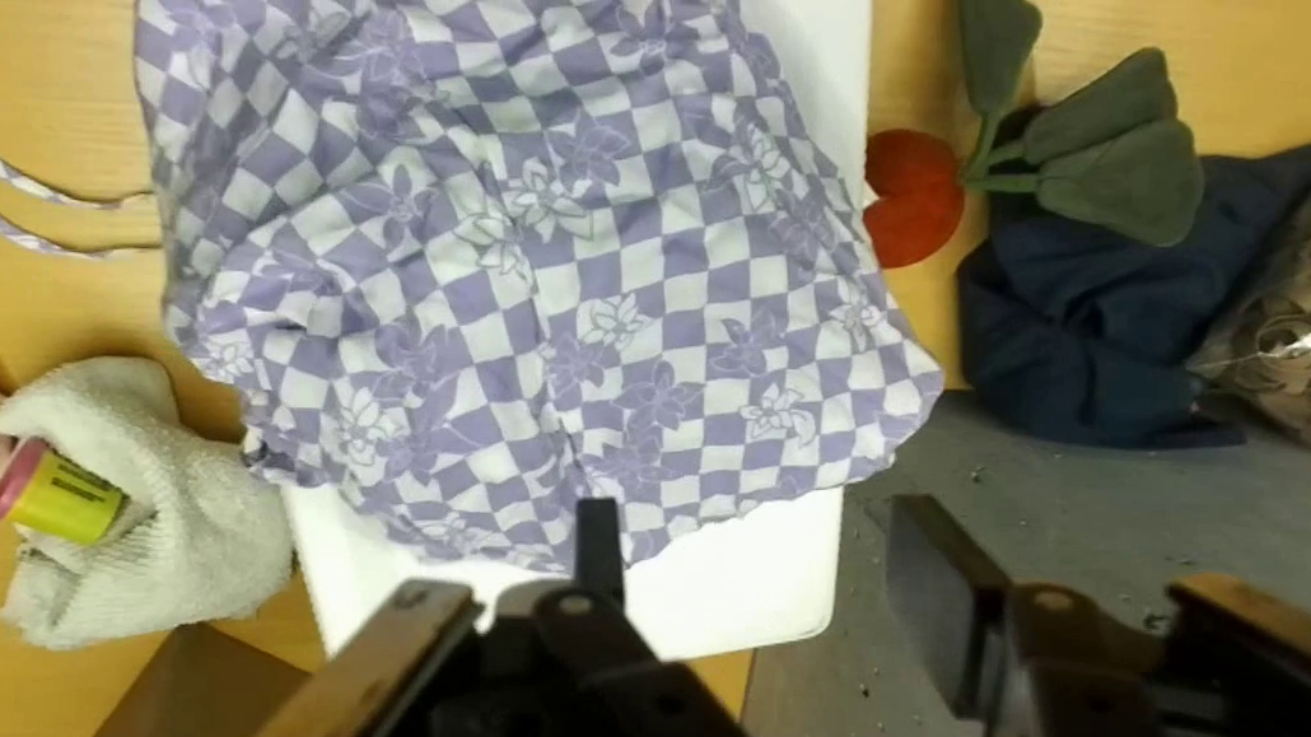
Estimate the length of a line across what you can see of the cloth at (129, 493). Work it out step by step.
Physical size ≈ 15.7 cm
Edges: (104, 357), (155, 630)
Apparent size = √((155 - 104)² + (630 - 357)²) = 278 px
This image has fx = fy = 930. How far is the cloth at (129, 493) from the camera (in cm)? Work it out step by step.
Distance = focal length × physical size / apparent size = 930 × 15.7 / 278 = 52.5 cm
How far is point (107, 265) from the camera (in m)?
0.516
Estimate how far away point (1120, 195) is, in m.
0.510
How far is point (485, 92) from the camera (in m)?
0.301
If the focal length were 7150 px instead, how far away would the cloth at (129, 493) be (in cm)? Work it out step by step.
Distance = focal length × physical size / apparent size = 7150 × 15.7 / 278 = 403.8 cm
